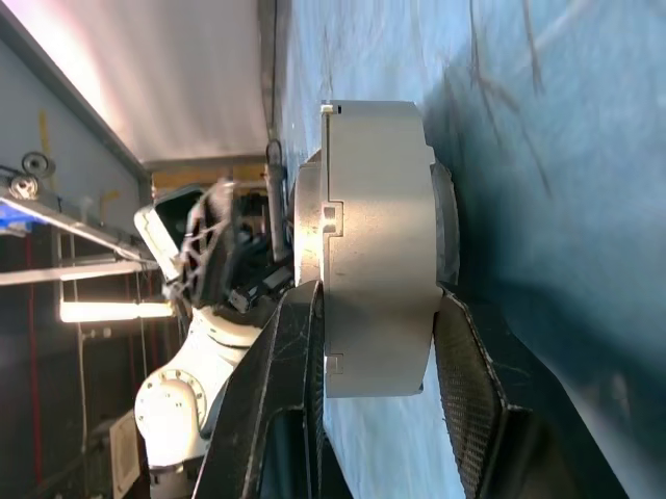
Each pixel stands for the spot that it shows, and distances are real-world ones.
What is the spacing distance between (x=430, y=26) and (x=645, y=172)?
9.2 cm

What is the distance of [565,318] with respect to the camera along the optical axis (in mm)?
83

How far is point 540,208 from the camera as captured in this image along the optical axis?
0.09 metres

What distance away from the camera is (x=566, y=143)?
0.258 feet

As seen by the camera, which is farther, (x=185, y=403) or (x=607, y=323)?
(x=185, y=403)

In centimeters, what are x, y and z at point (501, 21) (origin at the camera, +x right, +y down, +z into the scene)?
(4.0, -5.4, 9.4)

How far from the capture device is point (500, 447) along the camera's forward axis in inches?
2.45

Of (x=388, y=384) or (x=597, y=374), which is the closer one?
(x=597, y=374)

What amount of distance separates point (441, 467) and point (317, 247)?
0.350ft

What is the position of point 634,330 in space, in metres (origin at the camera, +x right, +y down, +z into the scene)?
(0.051, 0.013, 0.068)

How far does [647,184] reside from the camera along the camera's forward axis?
64mm

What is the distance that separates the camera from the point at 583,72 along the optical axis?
0.07m

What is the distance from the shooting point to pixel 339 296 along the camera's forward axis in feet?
0.30

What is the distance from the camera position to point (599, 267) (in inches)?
2.90

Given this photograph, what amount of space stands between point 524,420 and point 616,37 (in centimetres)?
6.3

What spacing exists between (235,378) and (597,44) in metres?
0.08

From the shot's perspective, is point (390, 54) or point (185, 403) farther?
point (185, 403)

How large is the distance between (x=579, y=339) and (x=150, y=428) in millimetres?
306

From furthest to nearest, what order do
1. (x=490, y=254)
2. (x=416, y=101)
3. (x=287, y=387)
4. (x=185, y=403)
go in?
1. (x=185, y=403)
2. (x=416, y=101)
3. (x=490, y=254)
4. (x=287, y=387)

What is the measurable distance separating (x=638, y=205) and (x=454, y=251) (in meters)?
0.04

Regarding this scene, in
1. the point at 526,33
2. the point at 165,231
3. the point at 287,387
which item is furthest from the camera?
the point at 165,231

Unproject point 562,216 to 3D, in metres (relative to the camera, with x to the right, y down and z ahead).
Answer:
(0.046, -0.007, 0.081)

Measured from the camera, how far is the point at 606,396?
0.07 meters
